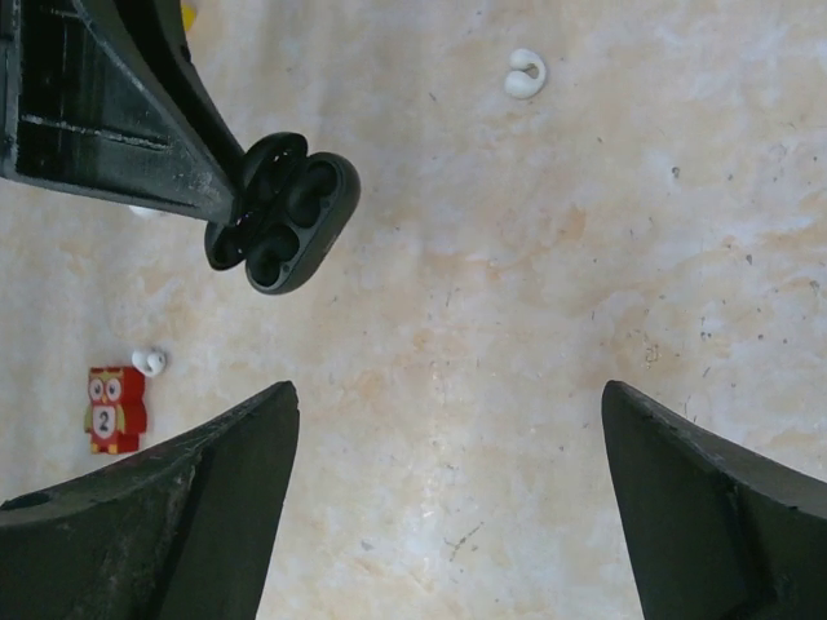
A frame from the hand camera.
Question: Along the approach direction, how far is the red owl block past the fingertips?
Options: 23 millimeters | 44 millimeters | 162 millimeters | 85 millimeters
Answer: 162 millimeters

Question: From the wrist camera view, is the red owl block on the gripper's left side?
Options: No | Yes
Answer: Yes

